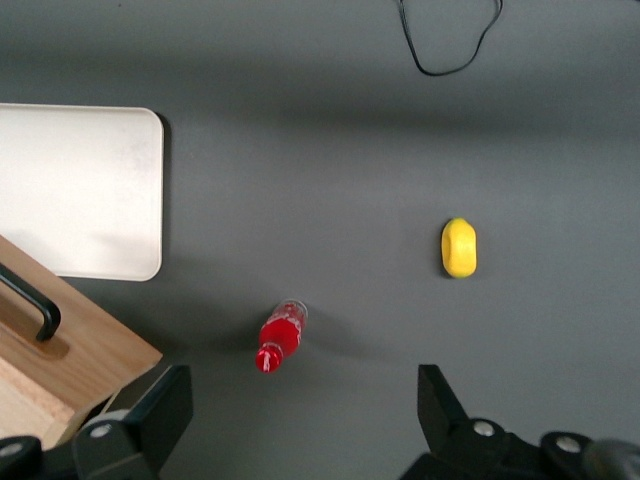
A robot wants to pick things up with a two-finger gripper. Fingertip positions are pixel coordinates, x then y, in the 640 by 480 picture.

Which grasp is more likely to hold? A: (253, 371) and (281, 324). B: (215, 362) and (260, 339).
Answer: A

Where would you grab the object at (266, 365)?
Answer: [[253, 341], [291, 361]]

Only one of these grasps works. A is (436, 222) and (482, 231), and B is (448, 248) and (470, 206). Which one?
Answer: A

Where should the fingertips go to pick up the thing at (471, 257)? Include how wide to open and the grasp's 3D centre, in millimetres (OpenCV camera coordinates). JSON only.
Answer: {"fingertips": [[434, 233], [481, 260]], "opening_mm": 80, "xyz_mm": [196, 10, 568]}

